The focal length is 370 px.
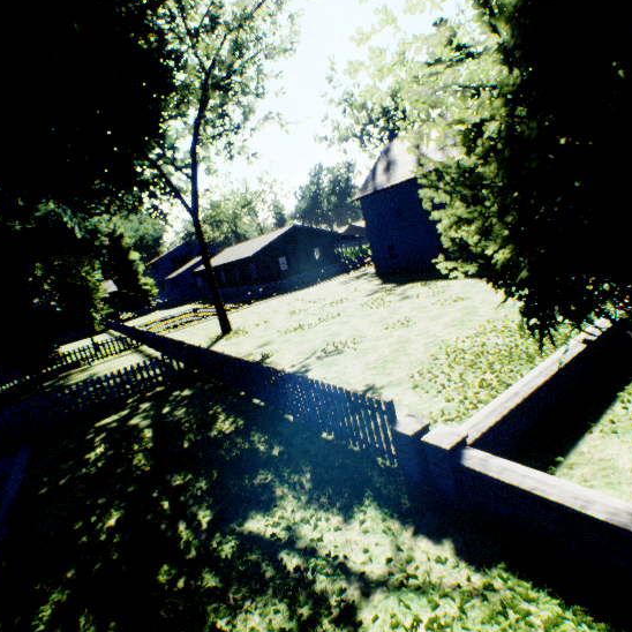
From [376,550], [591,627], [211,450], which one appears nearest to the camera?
[591,627]

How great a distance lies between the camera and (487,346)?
34.2ft

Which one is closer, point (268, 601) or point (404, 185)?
point (268, 601)

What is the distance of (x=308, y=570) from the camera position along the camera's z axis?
182 inches

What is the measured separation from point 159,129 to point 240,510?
22.1 m

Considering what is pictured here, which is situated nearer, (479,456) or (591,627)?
(591,627)

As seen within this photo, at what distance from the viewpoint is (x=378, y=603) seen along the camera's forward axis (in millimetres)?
3996

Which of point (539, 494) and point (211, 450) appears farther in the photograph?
point (211, 450)

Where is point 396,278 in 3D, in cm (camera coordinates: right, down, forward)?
(612, -285, 2823)

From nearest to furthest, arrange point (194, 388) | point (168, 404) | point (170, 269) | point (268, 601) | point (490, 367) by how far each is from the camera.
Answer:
point (268, 601) → point (490, 367) → point (168, 404) → point (194, 388) → point (170, 269)

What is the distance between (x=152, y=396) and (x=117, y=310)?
129ft

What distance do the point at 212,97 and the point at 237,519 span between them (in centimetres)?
2031

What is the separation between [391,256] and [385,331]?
2180cm

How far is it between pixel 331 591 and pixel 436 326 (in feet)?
34.5

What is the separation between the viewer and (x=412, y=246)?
97.3 feet

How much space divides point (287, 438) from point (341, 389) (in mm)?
2164

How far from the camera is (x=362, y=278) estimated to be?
3347cm

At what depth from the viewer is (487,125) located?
3.78 m

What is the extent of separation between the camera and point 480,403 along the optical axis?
7.53 meters

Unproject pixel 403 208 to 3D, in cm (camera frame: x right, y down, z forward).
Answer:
(688, -851, 2928)

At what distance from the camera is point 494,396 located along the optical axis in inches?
298

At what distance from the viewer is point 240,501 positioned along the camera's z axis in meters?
6.27

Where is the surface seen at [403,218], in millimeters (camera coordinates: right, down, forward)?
(6954, -7771, 29581)
